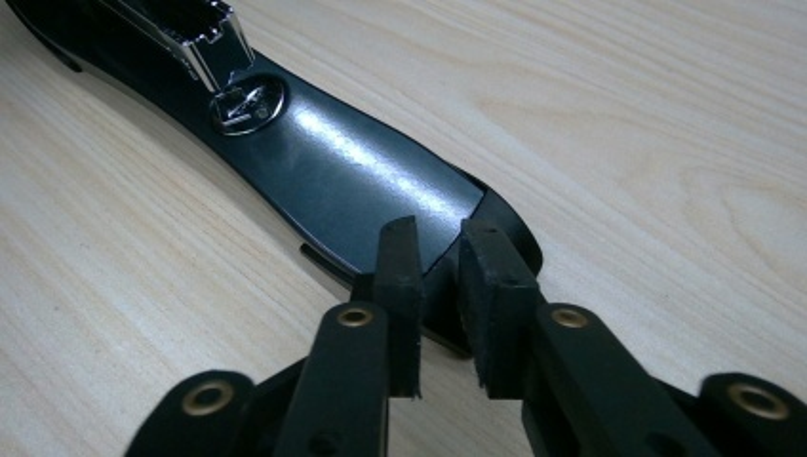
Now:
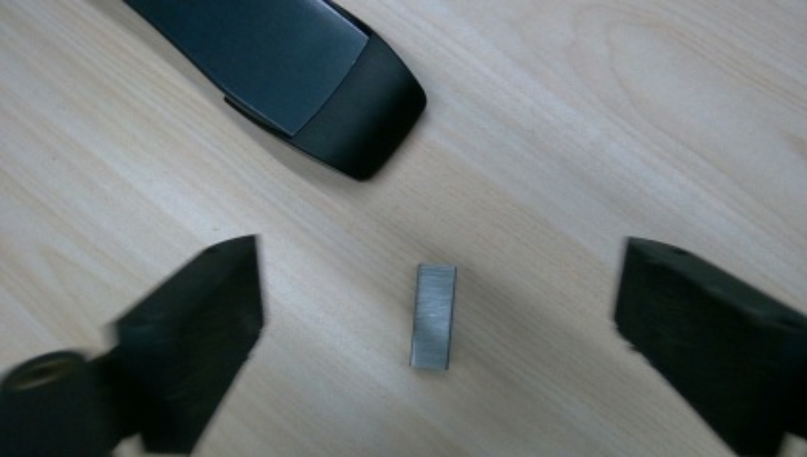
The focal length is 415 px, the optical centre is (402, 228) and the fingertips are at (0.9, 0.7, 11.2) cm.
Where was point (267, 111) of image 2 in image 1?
[358, 262]
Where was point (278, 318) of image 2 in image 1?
out of view
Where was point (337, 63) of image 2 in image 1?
[450, 218]
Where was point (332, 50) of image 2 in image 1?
[442, 204]
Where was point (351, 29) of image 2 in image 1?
[463, 184]
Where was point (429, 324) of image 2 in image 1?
out of view
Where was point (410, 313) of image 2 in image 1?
out of view
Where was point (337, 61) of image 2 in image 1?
[450, 216]
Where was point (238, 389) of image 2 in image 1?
out of view
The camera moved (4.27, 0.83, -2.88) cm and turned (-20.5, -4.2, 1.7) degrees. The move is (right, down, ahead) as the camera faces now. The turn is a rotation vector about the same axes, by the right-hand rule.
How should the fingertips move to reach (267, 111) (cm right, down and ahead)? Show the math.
Match in image 1: (358, 262)
Lens distortion: small
With the camera's turn undone = (358, 262) rotated by (20.5, 4.2, -1.7) degrees = (387, 112)
Parallax in x = 387 - 267 = 120 px
Pixels from centre = 387 - 402 = -15 px
Depth = (focal length × move right - pixels from centre × move ahead) / parallax = (415 × 4.27 - (-15) × (-2.88)) / 120 = (1772.05 - 43.2) / 120 = 1728.85 / 120 = 14.4 cm
Right of the camera = (x - centre x) × depth / focal length = (267 - 402) × 14.4 / 415 = -4.7 cm
Down from the camera = (y - centre y) × depth / focal length = (111 - 228) × 14.4 / 415 = -4.1 cm
From the fingertips = (right, down, depth) - fingertips = (-4.7, -4.1, 14.4) - (0.9, 0.7, 11.2) = (-5.6, -4.8, 3.2) cm
Between the fingers? no
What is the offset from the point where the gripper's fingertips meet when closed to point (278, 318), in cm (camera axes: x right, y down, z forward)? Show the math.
Match in image 1: out of view, so can't triangulate
Depth ≈ 15.3 cm
Right of the camera = (x - centre x) × depth / focal length = (278 - 402) × 15.3 / 415 = -4.6 cm
Down from the camera = (y - centre y) × depth / focal length = (318 - 228) × 15.3 / 415 = 3.3 cm
From the fingertips = (right, down, depth) - fingertips = (-4.6, 3.3, 15.3) - (0.9, 0.7, 11.2) = (-5.5, 2.6, 4.1) cm
Between the fingers? no
